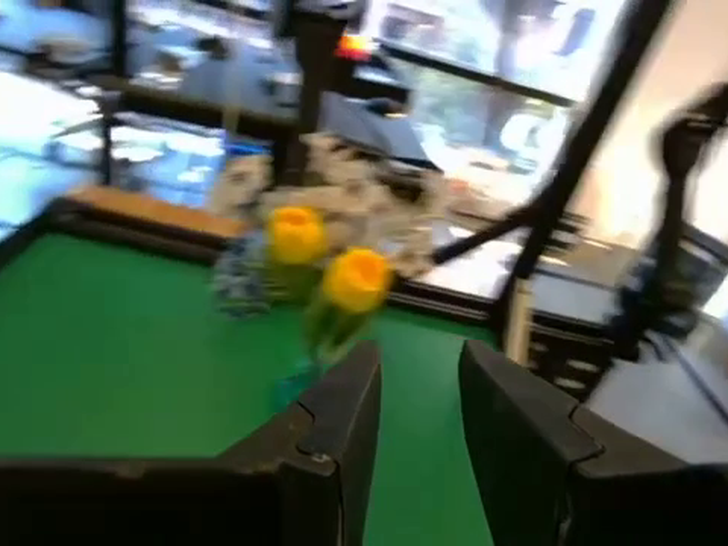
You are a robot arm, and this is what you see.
foreground pick, point (493, 279) vs point (55, 291): point (55, 291)
direct distance point (311, 269)–point (90, 152) (centimeters): 325.3
relative depth point (625, 91) wrt point (311, 269) (centimeters): 27.9
point (207, 469) camera depth (centimeters): 3.5
point (90, 152) depth value (centimeters): 304.0
camera-to-point (706, 61) distance (centimeters): 283.6
d(point (55, 291), point (706, 61)) (centimeters): 350.6
